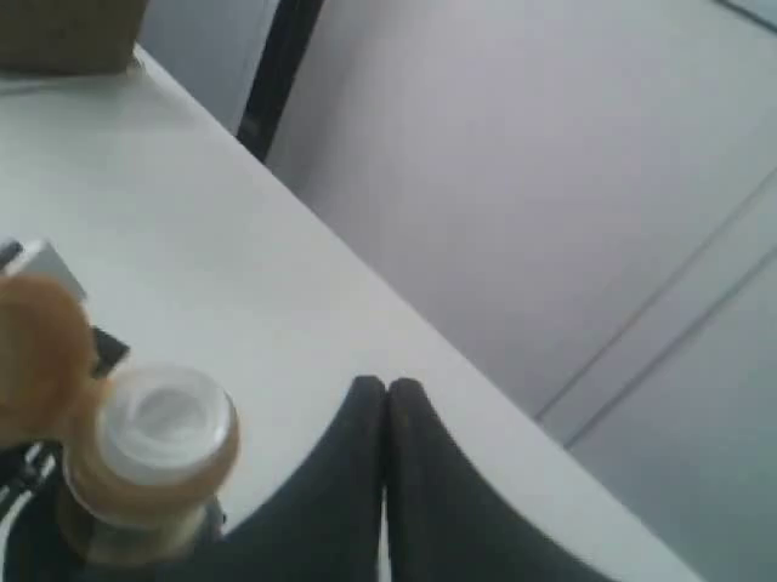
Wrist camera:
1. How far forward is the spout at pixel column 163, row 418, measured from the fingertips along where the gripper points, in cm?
1.9 centimeters
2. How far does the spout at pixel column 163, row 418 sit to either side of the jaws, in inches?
left 2.0 inches
